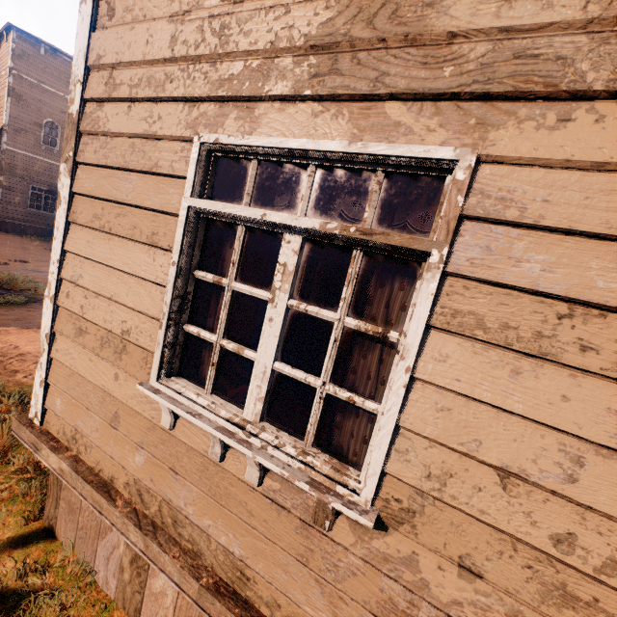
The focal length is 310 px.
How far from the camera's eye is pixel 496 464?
1.12 metres

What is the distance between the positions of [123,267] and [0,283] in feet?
36.1

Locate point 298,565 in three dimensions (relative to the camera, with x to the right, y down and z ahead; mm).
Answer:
(-50, 1257, 1510)

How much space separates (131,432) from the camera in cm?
203

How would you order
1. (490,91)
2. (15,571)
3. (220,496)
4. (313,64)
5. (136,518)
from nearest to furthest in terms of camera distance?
(490,91)
(313,64)
(220,496)
(136,518)
(15,571)

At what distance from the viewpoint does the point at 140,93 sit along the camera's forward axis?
6.26ft

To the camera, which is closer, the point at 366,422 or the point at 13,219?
the point at 366,422

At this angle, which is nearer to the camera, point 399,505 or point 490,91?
point 490,91

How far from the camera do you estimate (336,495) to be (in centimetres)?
134

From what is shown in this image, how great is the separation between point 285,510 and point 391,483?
568 millimetres

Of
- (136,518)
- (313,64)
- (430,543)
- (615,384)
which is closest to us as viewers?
(615,384)

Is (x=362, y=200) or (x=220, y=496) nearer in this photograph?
(x=362, y=200)

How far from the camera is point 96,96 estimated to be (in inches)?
82.6

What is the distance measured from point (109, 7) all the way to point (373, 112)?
2.12 metres

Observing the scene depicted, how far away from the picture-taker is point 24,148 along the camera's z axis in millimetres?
18031

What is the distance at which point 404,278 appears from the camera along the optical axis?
4.62 ft

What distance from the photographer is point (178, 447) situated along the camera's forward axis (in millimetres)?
1852

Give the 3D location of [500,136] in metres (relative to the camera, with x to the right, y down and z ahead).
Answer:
(0.68, -0.61, 1.09)

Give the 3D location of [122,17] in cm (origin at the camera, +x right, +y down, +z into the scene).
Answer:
(-120, -188, 199)

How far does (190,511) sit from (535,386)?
6.20 feet

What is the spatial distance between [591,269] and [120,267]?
2.38 m

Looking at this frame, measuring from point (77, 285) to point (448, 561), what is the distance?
2754mm

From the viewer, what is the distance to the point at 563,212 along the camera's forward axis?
102cm
